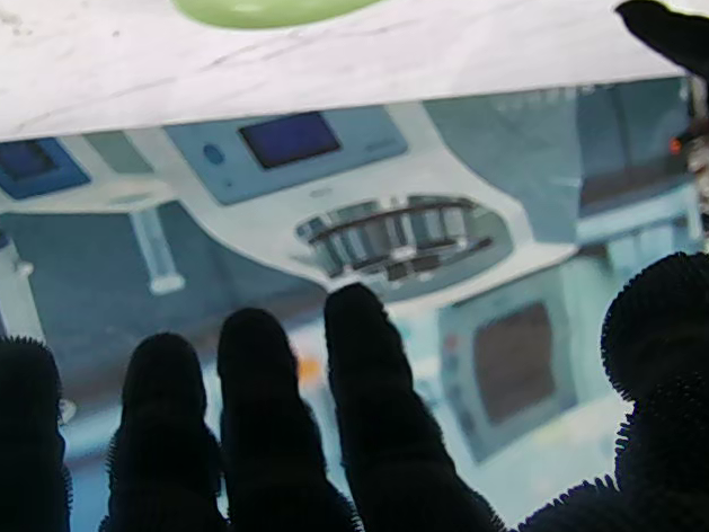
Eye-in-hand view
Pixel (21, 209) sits 59.9 centimetres from the camera.
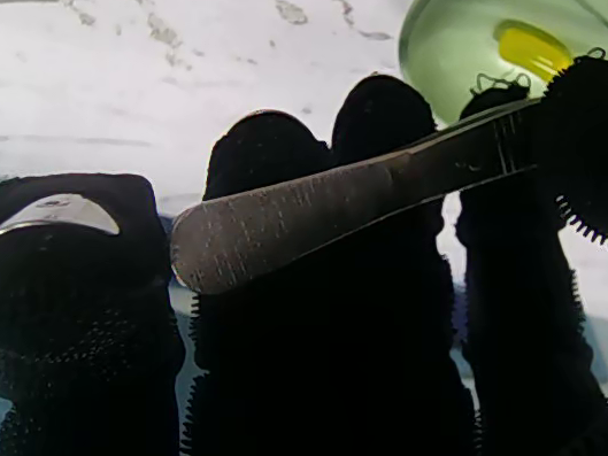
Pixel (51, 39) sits 20.1 centimetres from the camera.
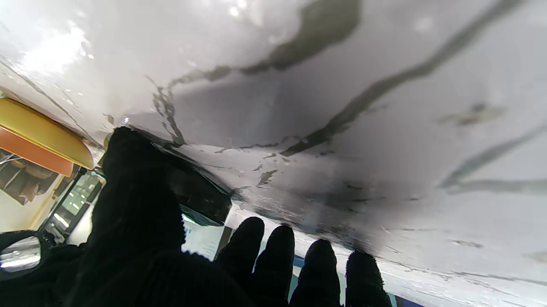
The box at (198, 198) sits 12.8 centimetres from the camera.
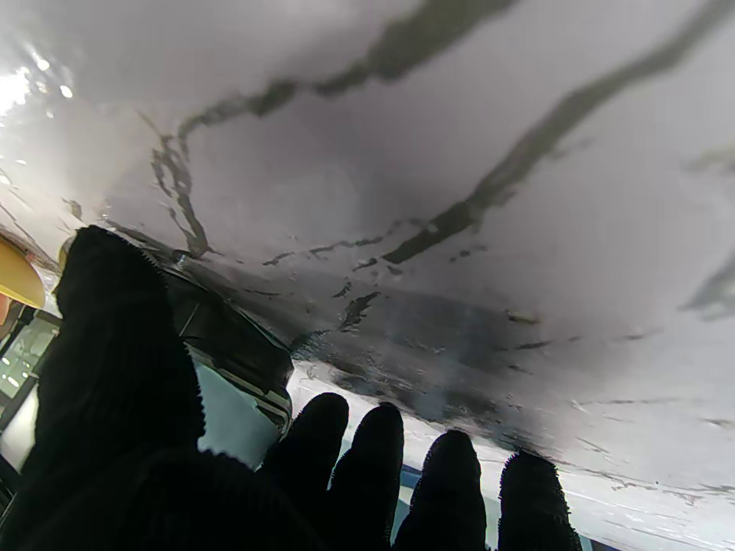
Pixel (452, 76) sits 3.5 centimetres from the camera.
